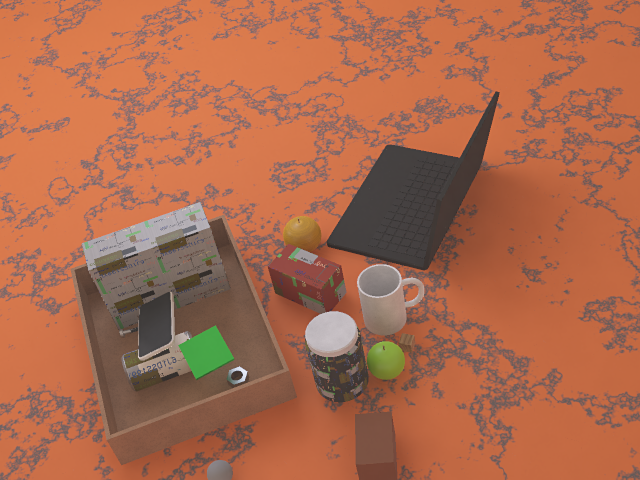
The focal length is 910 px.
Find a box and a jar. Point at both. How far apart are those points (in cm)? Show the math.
Box: pixel (307, 279), depth ≈ 157.3 cm
Jar: pixel (336, 356), depth ≈ 139.0 cm
Gap across the image ≈ 11.9 cm
Depth gap = 157.3 − 139.0 = 18.3 cm
Distance = √(gap across the image² + depth gap²) = √(11.9² + 18.3²) = 21.8 cm
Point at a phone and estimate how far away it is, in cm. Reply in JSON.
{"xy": [156, 326], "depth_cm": 154.5}
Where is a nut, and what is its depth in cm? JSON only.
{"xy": [235, 374], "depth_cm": 153.2}
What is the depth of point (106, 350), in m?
1.624
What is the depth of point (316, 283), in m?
1.563
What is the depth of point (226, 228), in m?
1.692
